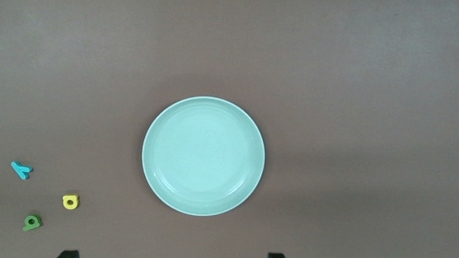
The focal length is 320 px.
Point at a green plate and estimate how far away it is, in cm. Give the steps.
Position in the image: (203, 157)
Opposite edges: (142, 156), (264, 156)
Size in pixels = 264 - 142 = 122 px
True size ~ 19.8 cm
Depth = focal length * true size / size in pixels = 320 * 19.8 / 122 = 51.9 cm
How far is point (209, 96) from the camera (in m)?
0.524
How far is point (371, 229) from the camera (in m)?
0.562
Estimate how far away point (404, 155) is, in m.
0.538
